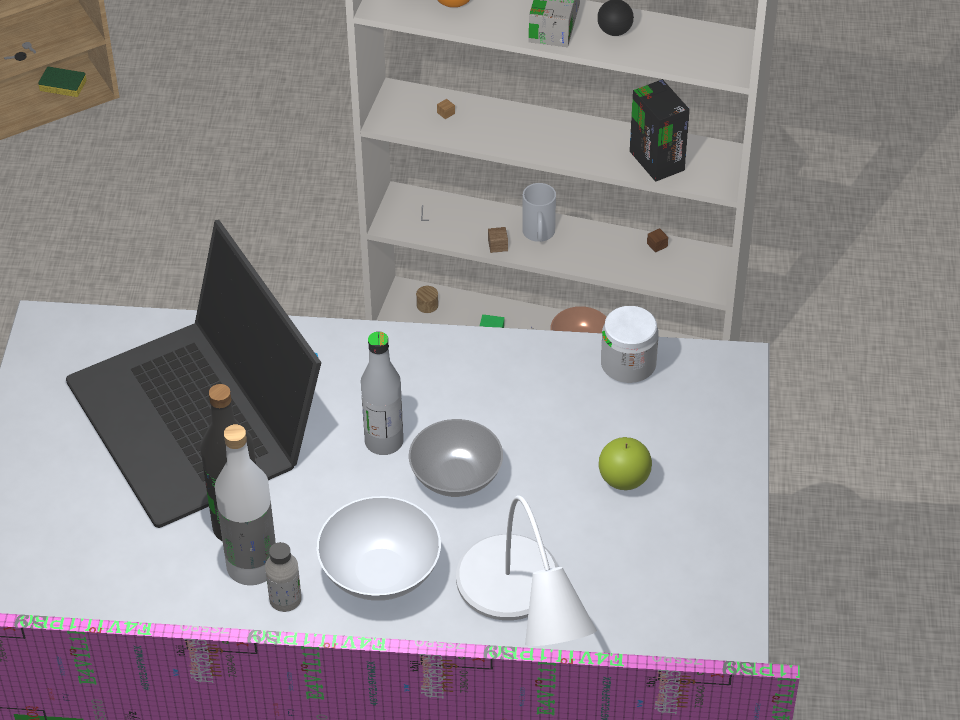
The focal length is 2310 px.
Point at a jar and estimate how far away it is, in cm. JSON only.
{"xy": [629, 344], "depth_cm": 356.6}
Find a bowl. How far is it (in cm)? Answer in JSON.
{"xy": [455, 457], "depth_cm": 353.1}
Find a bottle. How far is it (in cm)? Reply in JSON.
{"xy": [283, 578], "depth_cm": 328.7}
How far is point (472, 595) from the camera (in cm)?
334.1
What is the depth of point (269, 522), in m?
3.305
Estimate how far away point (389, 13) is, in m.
4.293
